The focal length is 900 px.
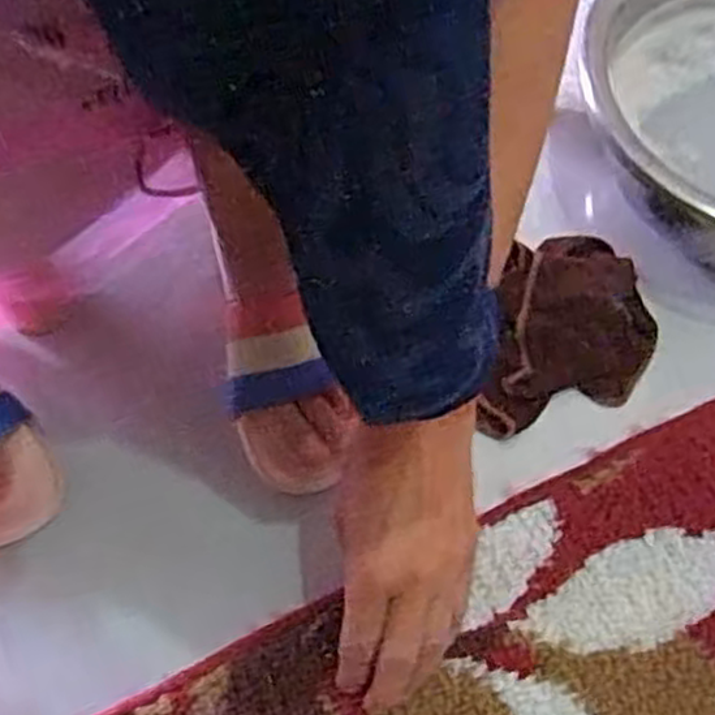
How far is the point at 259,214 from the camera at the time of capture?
55.0cm

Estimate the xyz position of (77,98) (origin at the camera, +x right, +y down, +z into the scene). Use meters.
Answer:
(-0.144, -0.129, 0.513)

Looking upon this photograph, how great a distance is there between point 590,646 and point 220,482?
0.254 meters

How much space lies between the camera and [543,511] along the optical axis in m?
0.553

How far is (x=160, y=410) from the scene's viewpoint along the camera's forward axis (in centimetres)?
61.2

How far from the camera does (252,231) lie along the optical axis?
554 millimetres

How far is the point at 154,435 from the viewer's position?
23.68 inches

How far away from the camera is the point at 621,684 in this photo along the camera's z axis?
492 millimetres

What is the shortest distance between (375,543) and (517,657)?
13.5 centimetres

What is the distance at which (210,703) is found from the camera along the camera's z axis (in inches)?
19.36

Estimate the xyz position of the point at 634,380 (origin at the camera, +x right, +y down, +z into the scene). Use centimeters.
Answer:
(18.9, 1.8, 60.8)

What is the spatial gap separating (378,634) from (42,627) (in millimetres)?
217

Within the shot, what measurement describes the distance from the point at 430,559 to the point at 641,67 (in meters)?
0.448

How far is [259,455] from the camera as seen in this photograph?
576 mm

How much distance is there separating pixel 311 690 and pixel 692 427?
298mm

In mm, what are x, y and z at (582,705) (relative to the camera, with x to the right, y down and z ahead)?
(129, 199, 485)

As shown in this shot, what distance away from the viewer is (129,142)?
56.1cm
